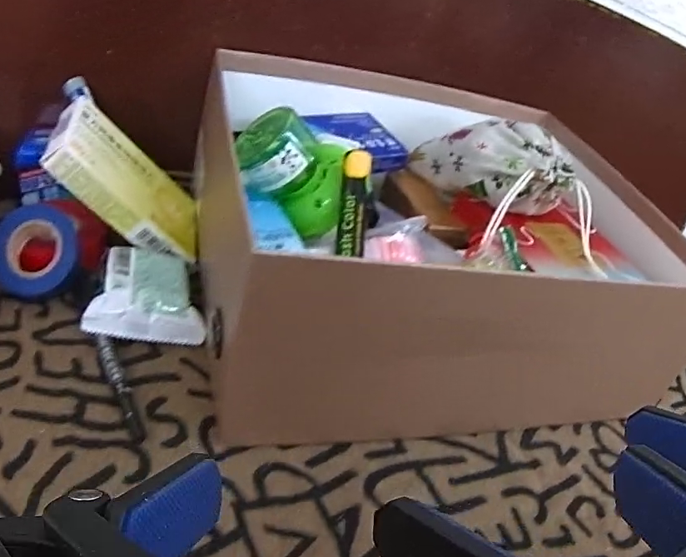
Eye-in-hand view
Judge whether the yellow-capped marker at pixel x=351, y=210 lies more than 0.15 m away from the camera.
yes

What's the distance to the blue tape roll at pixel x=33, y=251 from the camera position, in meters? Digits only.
0.358

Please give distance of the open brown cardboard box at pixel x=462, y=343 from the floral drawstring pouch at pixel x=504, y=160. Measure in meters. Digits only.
0.157

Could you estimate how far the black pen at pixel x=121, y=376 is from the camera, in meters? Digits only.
0.306

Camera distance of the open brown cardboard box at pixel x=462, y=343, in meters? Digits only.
0.295

